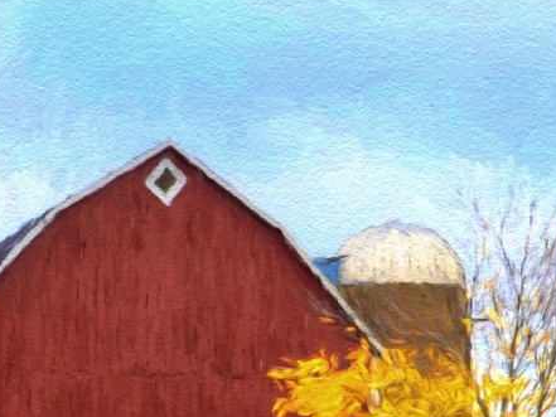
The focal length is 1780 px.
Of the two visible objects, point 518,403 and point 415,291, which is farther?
point 415,291

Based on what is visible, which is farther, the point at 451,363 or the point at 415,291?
the point at 415,291

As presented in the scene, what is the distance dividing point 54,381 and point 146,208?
12.0 feet

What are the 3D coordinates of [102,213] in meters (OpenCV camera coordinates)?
(-3.22, 0.09, 32.64)

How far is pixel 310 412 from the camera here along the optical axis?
1244 inches

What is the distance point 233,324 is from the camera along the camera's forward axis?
33.3 metres

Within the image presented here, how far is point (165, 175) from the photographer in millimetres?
33126

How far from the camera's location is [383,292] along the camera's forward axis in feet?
127

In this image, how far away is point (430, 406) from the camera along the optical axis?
28786 millimetres

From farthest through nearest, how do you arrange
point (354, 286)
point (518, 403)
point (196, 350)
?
point (354, 286), point (196, 350), point (518, 403)

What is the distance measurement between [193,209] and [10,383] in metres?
4.77

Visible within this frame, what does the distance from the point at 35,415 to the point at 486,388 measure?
27.6 ft

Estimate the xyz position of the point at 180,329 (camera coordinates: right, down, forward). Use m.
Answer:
(-1.80, 2.25, 32.98)

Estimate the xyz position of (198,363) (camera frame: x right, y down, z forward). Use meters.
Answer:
(-1.48, 2.88, 33.03)

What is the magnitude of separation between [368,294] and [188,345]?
22.9 ft

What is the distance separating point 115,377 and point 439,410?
6.67 m

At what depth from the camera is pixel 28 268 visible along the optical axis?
105 feet

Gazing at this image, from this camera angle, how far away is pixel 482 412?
28317 millimetres

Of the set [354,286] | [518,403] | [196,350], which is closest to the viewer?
[518,403]

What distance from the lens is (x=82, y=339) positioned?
32239mm

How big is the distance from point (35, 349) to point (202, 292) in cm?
336

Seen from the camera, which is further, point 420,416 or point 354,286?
point 354,286

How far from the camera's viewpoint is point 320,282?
33.9 m
